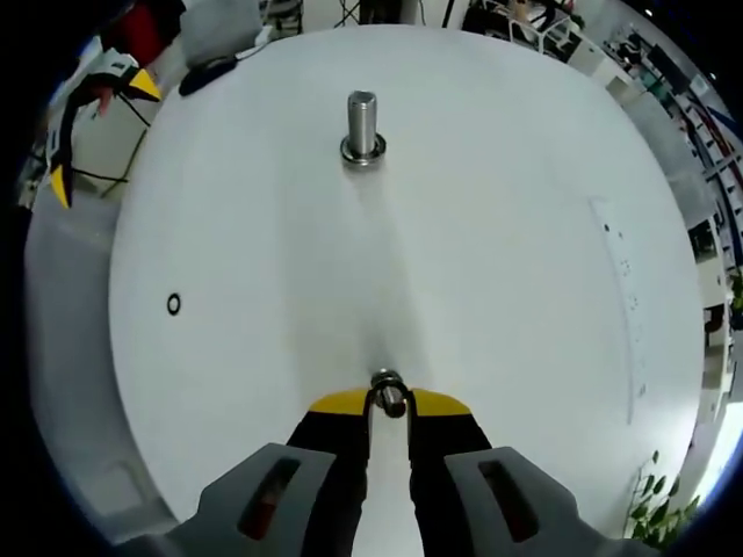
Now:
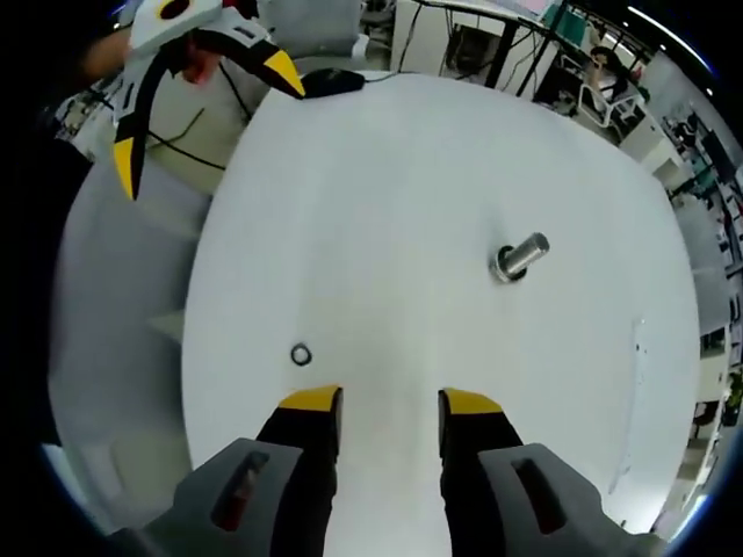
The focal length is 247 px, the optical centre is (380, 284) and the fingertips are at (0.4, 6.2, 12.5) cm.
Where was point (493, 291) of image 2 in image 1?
[355, 185]
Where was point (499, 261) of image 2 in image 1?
[348, 147]
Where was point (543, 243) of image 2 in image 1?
[366, 96]
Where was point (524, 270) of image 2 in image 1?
[378, 145]
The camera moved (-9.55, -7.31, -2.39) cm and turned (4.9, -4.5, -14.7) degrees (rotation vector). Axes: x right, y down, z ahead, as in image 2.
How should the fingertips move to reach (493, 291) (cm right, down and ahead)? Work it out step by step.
Match in image 1: (355, 185)
Lens distortion: too large to triangulate
Estimated depth ≈ 21.6 cm
Right of the camera ≈ 10.7 cm
Down from the camera ≈ 0.7 cm
Offset = (right, down, depth) - fingertips = (10.7, 0.7, 21.6) - (0.4, 6.2, 12.5) = (10.3, -5.5, 9.1) cm
Between the fingers? no
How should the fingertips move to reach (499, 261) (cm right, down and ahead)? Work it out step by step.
Match in image 1: (348, 147)
Lens distortion: too large to triangulate
Estimated depth ≈ 20.8 cm
Right of the camera ≈ 10.9 cm
Down from the camera ≈ -2.1 cm
Offset = (right, down, depth) - fingertips = (10.9, -2.1, 20.8) - (0.4, 6.2, 12.5) = (10.5, -8.3, 8.3) cm
Between the fingers? no
